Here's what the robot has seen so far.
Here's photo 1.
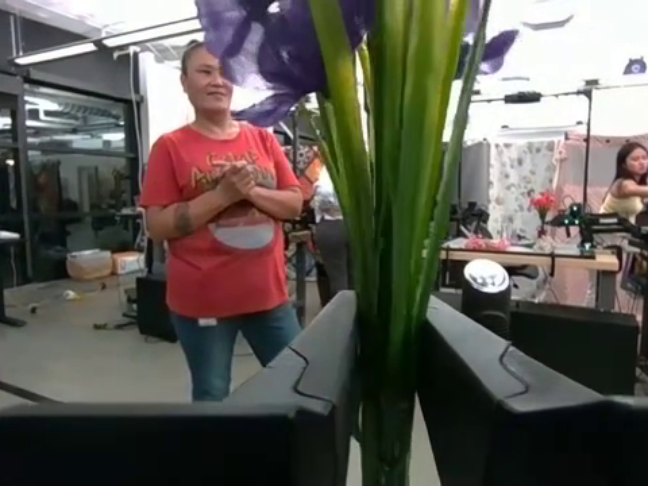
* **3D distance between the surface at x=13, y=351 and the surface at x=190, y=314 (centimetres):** 266
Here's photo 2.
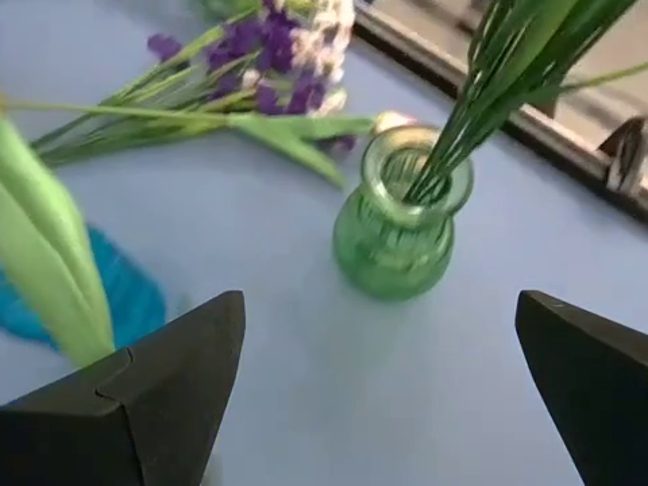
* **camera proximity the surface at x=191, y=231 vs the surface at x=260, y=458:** surface at x=260, y=458
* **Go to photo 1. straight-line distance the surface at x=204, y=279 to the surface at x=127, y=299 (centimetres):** 347
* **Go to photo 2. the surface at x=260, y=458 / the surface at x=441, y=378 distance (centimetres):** 12
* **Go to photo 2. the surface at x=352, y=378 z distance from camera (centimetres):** 28
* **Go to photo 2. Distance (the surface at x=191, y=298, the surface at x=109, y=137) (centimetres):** 15
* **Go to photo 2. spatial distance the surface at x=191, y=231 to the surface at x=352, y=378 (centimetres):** 15
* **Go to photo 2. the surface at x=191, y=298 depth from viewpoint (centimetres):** 30
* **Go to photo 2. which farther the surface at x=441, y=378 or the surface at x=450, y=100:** surface at x=450, y=100
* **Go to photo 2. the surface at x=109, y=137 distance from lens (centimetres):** 35
